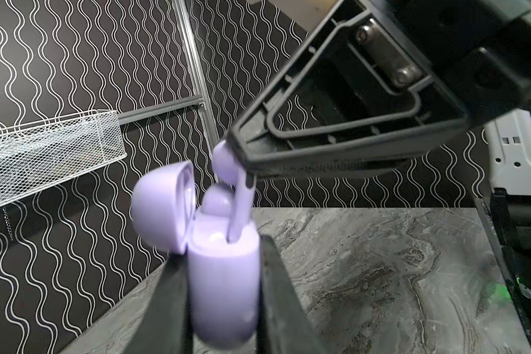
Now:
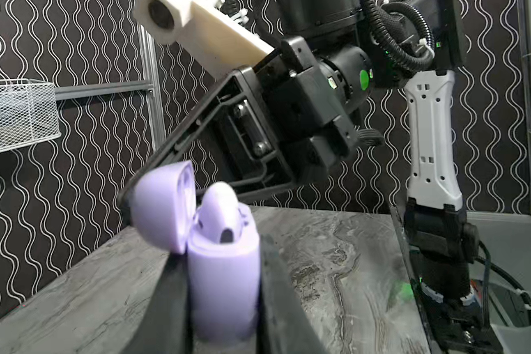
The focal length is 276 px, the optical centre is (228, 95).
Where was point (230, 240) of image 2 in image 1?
moved
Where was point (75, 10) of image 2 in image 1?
[128, 42]
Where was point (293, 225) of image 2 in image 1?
[359, 225]
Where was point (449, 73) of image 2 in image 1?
hidden
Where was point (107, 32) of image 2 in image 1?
[157, 57]
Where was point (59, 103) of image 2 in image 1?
[123, 127]
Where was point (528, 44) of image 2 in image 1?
out of view
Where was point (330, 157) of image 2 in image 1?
moved
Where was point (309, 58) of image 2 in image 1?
moved
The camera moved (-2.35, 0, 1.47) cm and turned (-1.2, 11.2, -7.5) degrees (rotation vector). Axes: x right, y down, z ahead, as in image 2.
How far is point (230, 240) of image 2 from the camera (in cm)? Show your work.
Match in image 1: it moved, so can't triangulate
Depth: about 7.8 cm
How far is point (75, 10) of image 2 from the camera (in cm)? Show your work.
Match in image 1: (128, 42)
Lens distortion: small
With the camera's turn undone = (128, 42) rotated by (1.2, -11.2, 7.5) degrees = (70, 13)
Parallax in x = 70 - 75 = -5 px, too small to triangulate
Depth: about 79.3 cm
